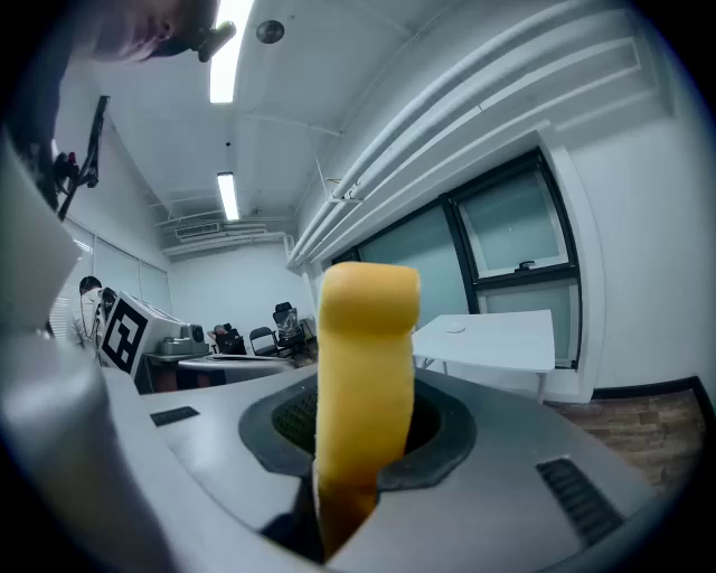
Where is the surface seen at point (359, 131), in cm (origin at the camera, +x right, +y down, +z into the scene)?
(-1.0, -176.2, 157.1)

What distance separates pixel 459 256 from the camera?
1.40 metres

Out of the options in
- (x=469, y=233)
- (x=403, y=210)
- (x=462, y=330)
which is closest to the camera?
(x=462, y=330)

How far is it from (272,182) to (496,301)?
373.3 centimetres

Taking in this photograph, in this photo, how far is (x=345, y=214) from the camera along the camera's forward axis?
1912mm

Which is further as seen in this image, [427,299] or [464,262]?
[427,299]

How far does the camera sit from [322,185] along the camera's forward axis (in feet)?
8.15

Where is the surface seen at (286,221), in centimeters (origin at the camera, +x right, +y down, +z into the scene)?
(-183.5, -156.8, 389.5)

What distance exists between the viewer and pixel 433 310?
1881 millimetres

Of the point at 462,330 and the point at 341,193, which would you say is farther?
the point at 341,193

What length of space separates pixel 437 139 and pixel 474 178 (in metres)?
0.47

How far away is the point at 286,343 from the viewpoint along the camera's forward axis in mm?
3101

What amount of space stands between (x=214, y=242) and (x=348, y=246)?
290.6 cm

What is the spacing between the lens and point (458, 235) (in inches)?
53.72

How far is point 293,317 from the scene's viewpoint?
135.93 inches

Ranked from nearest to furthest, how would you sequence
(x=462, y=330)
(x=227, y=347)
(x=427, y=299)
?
(x=462, y=330), (x=427, y=299), (x=227, y=347)

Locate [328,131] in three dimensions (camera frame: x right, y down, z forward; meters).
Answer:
(-0.401, -1.902, 1.676)

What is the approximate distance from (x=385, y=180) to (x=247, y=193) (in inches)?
107.96

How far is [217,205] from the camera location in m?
2.48

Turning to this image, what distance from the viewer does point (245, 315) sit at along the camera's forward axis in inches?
134.75

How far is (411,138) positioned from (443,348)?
4.299ft

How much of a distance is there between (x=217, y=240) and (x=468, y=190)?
4295 mm

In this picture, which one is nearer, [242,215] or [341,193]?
[341,193]
